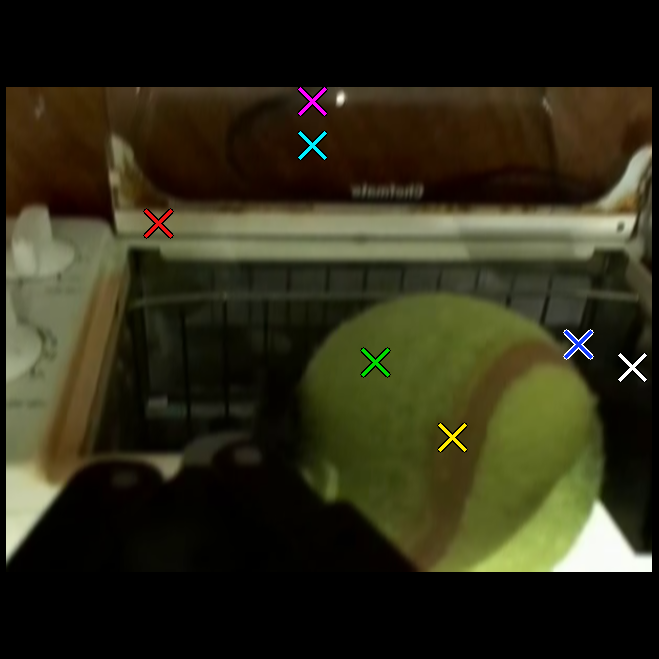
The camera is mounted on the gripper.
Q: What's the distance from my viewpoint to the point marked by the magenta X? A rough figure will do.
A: Estimated at 0.39 m.
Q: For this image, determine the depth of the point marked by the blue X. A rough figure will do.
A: The depth is 0.44 m.
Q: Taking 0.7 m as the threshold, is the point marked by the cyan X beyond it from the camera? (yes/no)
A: no
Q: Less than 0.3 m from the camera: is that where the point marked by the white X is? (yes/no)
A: no
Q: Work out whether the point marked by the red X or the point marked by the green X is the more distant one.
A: The point marked by the red X is the farther one.
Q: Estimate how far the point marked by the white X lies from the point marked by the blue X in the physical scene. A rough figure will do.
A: roughly 0.04 m
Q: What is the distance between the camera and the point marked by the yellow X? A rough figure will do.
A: That's 0.14 m.
